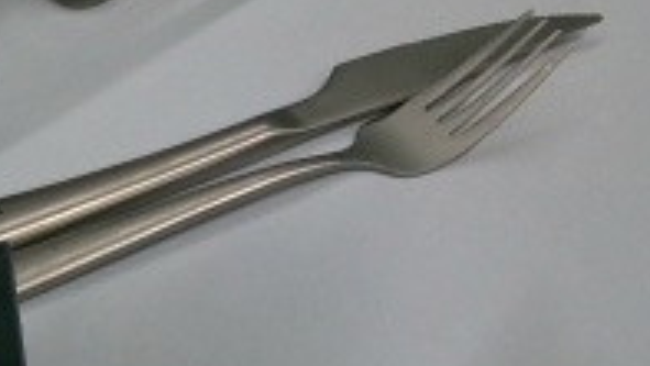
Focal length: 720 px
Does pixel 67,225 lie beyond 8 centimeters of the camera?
yes

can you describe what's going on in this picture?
a silver fork and a matching knife are on a plain light grey surface, with the fork's tines overlapping the knife's blade. their handles run off toward the left, where a dark object pokes in at the edge. part of something else greyish is just visible at the top left corner.

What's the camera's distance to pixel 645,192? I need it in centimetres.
19.8

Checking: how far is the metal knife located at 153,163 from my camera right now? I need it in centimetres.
17.5

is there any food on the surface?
no, there's no food in view.

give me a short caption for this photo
a metal fork and knife lie side by side on a pale surface.

